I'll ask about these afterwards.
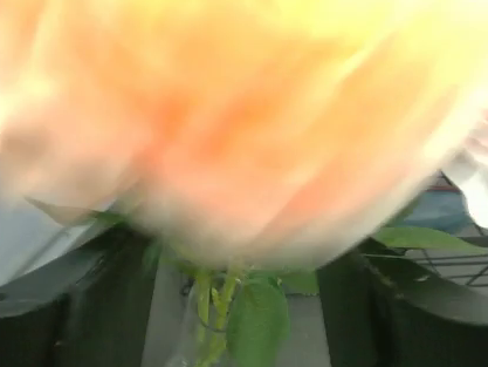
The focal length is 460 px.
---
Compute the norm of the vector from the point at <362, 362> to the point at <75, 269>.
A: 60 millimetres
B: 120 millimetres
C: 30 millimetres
A
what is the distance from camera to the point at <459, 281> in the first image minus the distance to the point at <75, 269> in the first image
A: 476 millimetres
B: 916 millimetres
A
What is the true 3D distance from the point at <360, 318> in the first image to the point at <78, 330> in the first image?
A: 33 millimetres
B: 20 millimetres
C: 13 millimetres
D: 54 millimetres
D
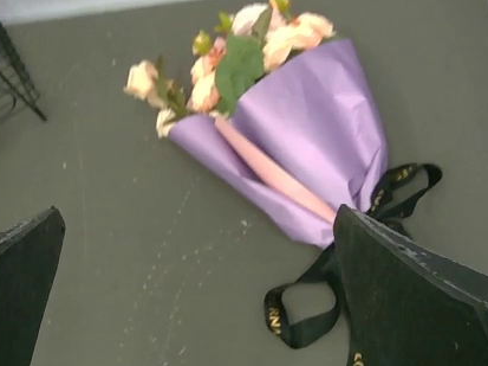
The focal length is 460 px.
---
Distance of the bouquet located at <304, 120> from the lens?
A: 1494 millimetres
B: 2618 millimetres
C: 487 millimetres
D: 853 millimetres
C
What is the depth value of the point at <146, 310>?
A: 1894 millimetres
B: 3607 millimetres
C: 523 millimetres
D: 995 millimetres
C
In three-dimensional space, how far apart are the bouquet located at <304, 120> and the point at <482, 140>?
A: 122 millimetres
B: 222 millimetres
B
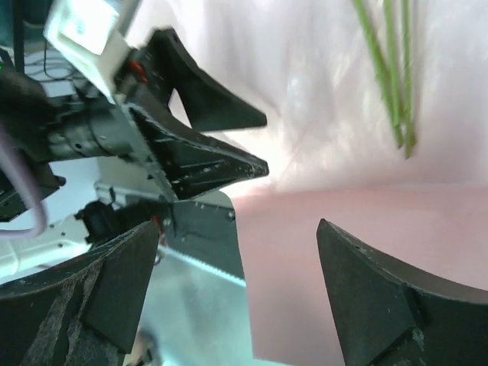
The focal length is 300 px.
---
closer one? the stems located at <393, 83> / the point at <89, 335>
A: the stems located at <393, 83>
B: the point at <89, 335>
B
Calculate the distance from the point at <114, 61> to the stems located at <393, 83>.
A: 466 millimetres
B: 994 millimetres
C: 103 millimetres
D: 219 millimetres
D
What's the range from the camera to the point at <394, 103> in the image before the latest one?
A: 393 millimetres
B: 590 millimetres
B
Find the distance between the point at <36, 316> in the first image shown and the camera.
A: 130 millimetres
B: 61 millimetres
B
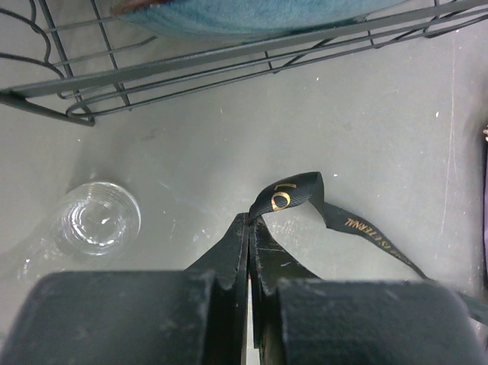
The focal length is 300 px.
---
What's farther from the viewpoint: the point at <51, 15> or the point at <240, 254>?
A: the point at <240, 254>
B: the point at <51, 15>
B
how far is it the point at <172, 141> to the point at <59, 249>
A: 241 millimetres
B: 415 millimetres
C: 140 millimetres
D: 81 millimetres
C
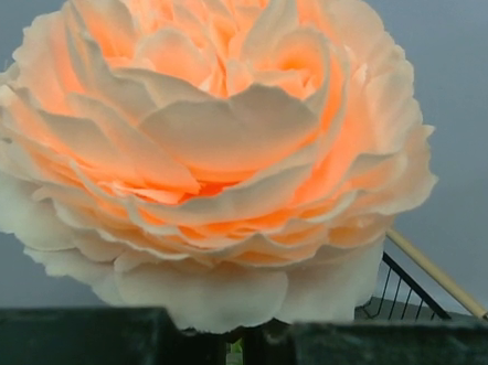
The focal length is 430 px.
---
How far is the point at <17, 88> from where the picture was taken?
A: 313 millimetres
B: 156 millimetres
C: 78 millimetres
C
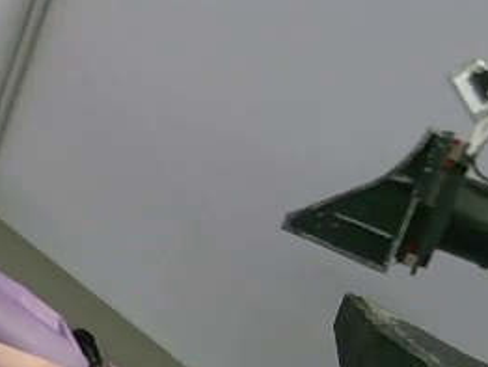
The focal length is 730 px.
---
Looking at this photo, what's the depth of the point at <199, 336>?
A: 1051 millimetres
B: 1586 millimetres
A
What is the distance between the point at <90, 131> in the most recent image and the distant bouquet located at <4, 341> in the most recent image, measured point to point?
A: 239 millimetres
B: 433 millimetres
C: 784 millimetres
B
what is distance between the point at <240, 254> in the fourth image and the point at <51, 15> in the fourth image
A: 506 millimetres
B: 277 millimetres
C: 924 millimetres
B
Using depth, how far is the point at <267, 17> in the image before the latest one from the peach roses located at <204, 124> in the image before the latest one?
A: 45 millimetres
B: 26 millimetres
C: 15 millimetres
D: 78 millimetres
B
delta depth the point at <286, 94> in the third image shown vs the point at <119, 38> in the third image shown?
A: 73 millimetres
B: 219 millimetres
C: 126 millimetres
C
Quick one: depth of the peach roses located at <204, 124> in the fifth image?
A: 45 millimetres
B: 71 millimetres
B
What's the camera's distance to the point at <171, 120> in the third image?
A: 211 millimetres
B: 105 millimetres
A
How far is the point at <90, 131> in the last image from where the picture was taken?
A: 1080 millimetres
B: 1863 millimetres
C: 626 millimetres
A
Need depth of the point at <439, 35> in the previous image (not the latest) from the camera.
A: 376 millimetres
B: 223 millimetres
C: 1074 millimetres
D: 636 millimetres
D
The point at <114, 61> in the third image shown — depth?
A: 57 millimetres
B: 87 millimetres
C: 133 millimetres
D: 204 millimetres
D
